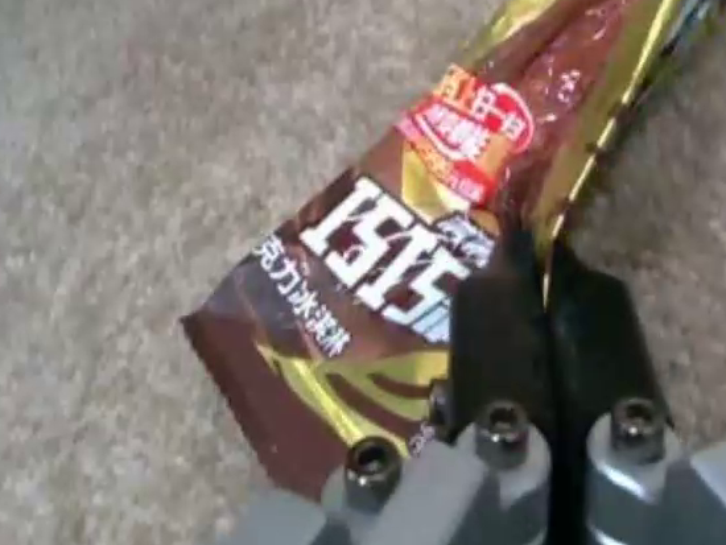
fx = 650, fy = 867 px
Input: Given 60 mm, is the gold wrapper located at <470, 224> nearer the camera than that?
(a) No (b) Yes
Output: (a)
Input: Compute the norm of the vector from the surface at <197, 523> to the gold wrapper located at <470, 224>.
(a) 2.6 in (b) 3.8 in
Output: (a)
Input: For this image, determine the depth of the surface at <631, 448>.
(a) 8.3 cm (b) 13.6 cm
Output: (a)
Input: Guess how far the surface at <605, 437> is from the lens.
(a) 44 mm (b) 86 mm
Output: (b)
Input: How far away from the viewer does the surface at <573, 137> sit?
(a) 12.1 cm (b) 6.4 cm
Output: (a)
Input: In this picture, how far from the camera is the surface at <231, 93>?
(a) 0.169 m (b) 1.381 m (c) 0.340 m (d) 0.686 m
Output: (a)
